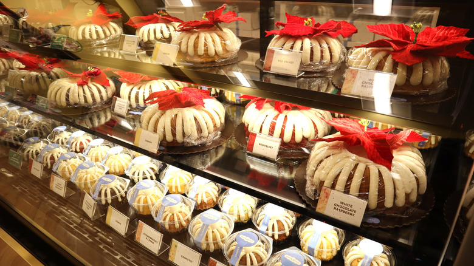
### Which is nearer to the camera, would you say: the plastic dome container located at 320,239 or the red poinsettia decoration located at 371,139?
red poinsettia decoration

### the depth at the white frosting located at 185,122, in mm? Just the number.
953

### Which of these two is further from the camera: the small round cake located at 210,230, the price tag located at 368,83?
small round cake

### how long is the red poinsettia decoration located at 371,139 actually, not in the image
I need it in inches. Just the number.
7.5

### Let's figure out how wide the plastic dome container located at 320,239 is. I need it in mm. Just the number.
105

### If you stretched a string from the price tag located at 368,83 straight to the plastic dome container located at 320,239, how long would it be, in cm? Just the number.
42.1

